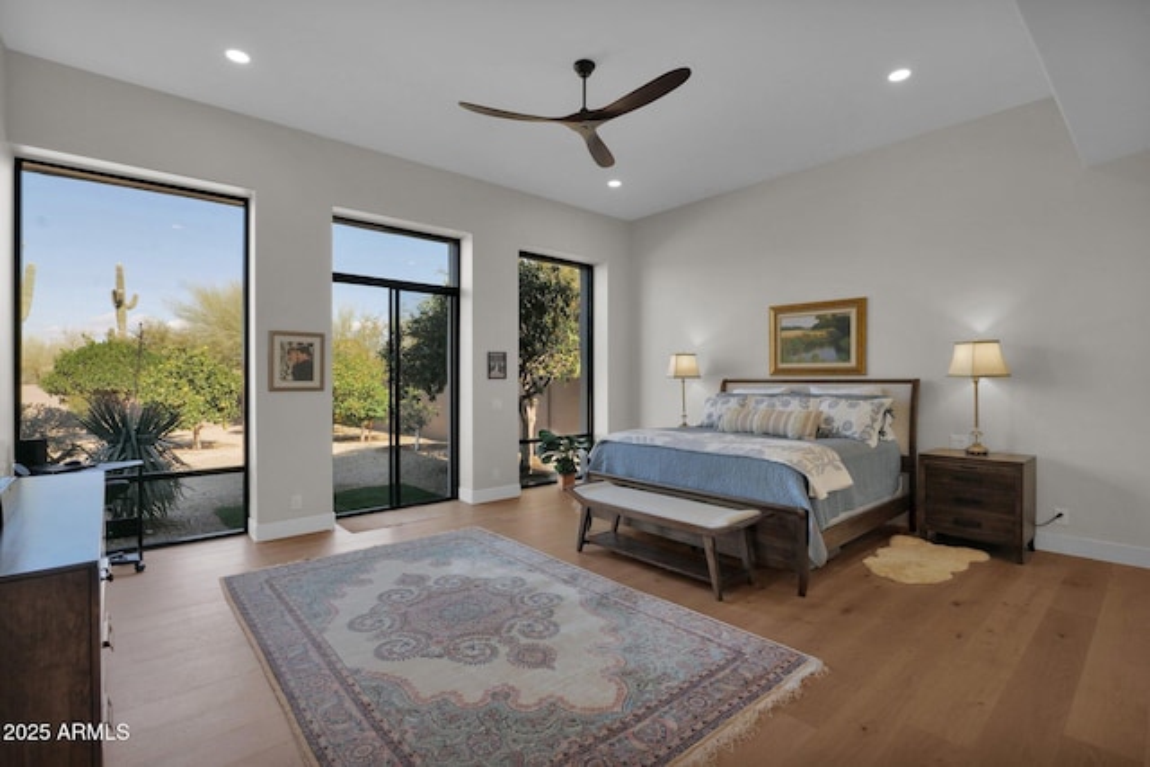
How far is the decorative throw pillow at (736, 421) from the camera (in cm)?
462.5
